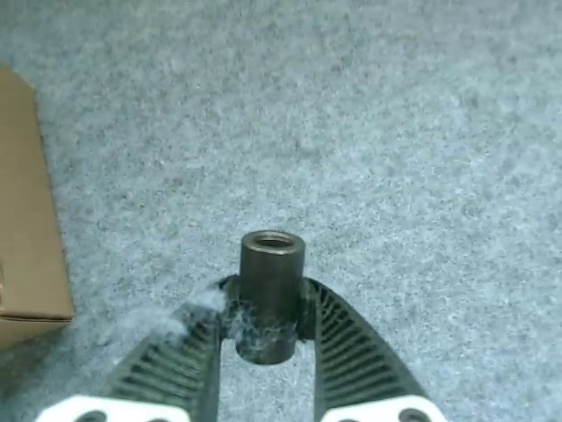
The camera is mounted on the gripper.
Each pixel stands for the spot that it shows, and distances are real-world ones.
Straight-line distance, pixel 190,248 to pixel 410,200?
About 11.6 centimetres
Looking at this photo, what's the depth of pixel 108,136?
About 23.1 centimetres
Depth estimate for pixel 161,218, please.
About 21.3 centimetres
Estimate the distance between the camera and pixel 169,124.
About 22.9 centimetres
